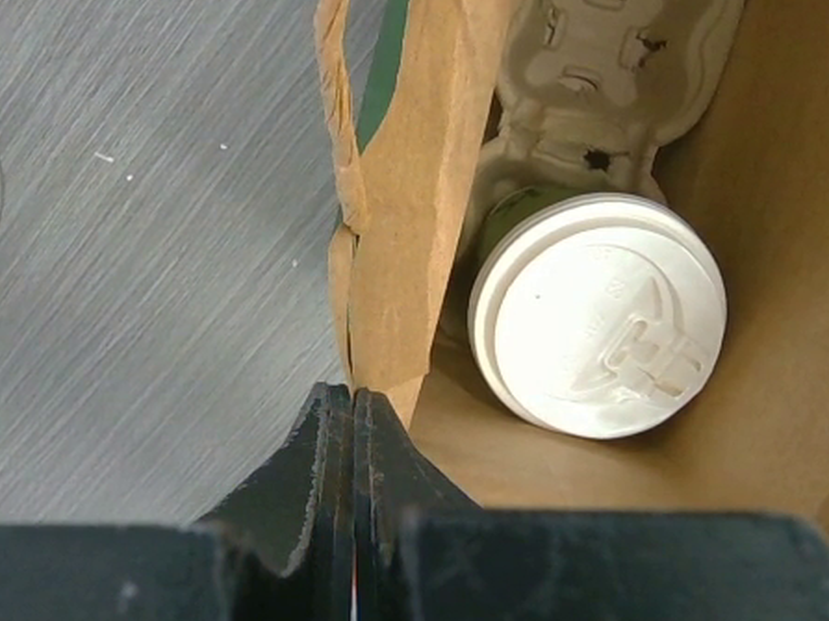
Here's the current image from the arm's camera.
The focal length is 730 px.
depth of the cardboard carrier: 9 inches
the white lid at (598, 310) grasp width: 3 inches
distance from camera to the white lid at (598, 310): 10 inches
